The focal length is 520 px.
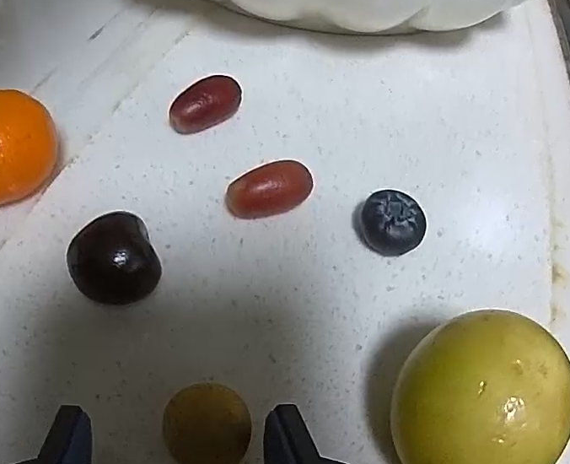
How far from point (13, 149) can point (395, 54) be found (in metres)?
0.187

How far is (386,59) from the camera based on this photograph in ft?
0.815

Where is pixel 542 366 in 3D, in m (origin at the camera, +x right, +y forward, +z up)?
(0.058, 0.102, -0.027)

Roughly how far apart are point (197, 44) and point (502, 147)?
154mm

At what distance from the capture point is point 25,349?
0.464 ft

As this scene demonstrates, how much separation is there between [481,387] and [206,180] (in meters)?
0.124

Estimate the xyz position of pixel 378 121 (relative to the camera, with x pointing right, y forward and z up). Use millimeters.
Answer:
(41, 217, 47)

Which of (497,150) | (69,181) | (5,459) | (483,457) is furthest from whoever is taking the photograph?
(497,150)

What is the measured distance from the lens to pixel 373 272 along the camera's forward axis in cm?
16.8

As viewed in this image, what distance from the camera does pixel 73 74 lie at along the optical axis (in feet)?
0.763

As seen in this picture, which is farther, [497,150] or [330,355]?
[497,150]

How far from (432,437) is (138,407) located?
7.9 cm

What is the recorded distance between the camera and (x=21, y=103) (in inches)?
6.52

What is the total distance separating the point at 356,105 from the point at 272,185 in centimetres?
7.4

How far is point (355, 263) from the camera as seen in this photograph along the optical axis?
0.557 feet

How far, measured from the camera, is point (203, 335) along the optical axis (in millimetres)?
150

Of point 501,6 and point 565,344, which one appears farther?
point 501,6

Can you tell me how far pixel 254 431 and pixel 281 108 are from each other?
13.6 cm

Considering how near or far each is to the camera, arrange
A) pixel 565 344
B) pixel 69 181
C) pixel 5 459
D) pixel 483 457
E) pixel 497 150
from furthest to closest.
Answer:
1. pixel 497 150
2. pixel 69 181
3. pixel 565 344
4. pixel 5 459
5. pixel 483 457

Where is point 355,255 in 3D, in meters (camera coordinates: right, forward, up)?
(0.023, 0.172, -0.007)

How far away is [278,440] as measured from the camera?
0.100 m

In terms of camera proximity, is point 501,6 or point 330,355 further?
point 501,6

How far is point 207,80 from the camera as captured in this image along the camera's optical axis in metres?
0.204
